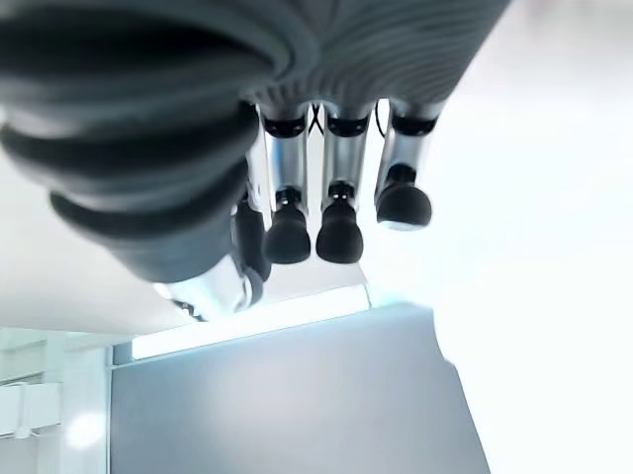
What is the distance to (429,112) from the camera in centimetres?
11.7

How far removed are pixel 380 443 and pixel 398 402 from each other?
148 millimetres

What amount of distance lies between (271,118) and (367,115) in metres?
0.038

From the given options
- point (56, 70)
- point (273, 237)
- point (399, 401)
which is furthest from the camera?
point (399, 401)

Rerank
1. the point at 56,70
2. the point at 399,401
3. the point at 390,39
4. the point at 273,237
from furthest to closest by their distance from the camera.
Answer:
1. the point at 399,401
2. the point at 273,237
3. the point at 390,39
4. the point at 56,70

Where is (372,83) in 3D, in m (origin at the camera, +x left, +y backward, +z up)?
(-0.018, -0.078, 0.042)

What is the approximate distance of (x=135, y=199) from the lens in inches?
2.49

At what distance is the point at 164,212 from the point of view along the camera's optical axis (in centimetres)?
6.9

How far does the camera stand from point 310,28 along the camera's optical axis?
0.185 feet

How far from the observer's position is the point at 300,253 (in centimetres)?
14.3

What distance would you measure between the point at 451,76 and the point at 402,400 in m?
1.172

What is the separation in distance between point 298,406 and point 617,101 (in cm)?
115.8

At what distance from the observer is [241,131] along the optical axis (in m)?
0.065

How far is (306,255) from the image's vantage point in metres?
0.146

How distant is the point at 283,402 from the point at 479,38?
1238 millimetres

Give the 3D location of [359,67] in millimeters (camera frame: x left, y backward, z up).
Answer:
(-13, -71, 42)

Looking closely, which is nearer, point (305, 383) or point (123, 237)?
point (123, 237)

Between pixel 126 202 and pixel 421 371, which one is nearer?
pixel 126 202

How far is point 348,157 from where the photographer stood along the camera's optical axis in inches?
5.59

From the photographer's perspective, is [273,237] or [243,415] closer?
[273,237]

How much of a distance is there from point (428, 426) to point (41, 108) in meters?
1.244

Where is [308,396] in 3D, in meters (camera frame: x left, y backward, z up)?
(-0.024, -1.135, -0.525)

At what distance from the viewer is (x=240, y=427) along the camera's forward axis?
1.162 meters
